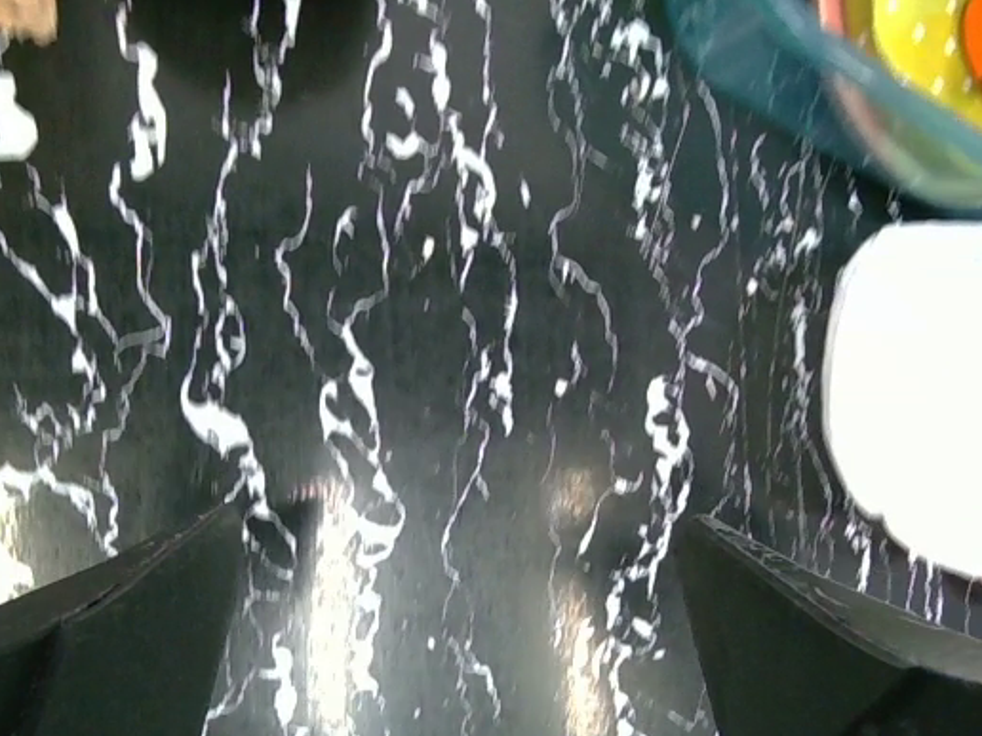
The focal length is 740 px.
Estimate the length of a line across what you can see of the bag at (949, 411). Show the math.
Physical size ≈ 19.2 cm
Edges: (949, 223), (949, 571)
Apparent size = 571 − 223 = 348 px
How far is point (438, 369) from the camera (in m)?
0.34
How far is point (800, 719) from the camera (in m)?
0.10
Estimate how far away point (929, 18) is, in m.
0.45
